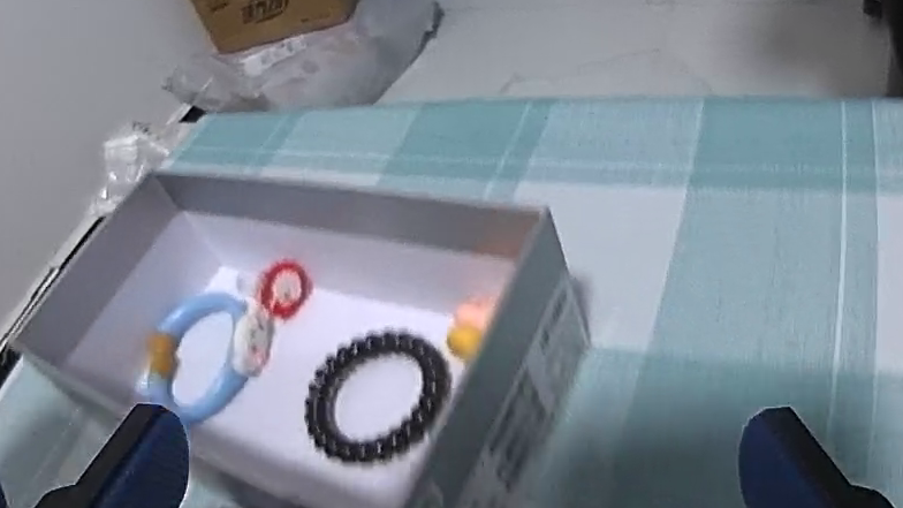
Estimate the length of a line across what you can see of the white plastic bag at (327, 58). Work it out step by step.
True size ~ 44.0 cm
Edges: (212, 111), (438, 9)
Size in the image = sqrt((438 - 212)**2 + (111 - 9)**2) = 248 px
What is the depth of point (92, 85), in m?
1.051
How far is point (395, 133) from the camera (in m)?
0.352
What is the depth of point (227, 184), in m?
0.260
